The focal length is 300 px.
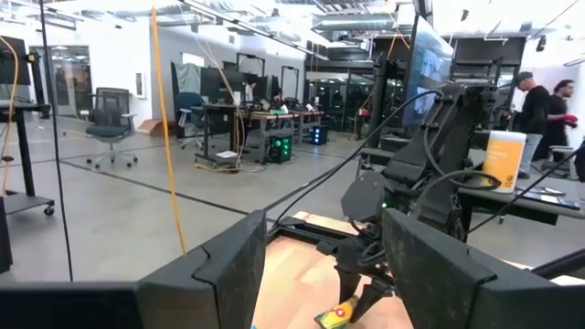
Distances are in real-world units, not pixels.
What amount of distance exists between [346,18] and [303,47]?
978 millimetres

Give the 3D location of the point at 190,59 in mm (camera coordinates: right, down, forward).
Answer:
(-2056, -2122, 5811)

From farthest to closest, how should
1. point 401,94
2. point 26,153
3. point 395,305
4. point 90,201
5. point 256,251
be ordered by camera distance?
point 90,201, point 26,153, point 401,94, point 395,305, point 256,251

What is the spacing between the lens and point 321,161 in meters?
5.220

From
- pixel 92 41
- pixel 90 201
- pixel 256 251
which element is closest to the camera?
pixel 256 251

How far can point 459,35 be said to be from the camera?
5.171m

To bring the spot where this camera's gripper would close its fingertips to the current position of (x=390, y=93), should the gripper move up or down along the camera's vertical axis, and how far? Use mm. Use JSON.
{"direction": "up", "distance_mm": 359}

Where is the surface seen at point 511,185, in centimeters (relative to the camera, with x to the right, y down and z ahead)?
(75.4, 6.1, 102.1)

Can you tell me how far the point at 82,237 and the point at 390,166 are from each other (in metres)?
2.685

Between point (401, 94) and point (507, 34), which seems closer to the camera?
point (401, 94)

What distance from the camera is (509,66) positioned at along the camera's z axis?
5.103m

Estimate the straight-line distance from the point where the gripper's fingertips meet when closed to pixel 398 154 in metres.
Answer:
0.426

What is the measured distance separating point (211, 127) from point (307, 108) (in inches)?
76.93

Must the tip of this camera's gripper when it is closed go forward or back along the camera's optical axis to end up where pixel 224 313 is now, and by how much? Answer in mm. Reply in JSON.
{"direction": "back", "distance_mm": 45}

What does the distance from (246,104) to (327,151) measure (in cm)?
187.4

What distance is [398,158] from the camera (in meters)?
0.497

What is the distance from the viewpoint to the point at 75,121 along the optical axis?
17.215 feet

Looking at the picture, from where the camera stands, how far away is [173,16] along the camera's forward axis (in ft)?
18.482

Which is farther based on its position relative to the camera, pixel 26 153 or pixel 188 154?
pixel 188 154

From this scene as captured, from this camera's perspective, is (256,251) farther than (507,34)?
No

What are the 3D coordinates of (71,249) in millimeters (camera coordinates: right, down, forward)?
(-1658, 606, 2176)

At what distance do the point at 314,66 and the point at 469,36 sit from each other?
9.238 ft

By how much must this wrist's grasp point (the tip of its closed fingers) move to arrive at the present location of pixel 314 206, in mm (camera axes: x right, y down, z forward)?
(211, 408, 3169)

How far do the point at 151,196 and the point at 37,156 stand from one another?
7.415 feet

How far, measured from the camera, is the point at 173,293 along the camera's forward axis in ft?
0.143

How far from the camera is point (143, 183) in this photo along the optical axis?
3.714 m

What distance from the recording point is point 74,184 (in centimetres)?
349.1
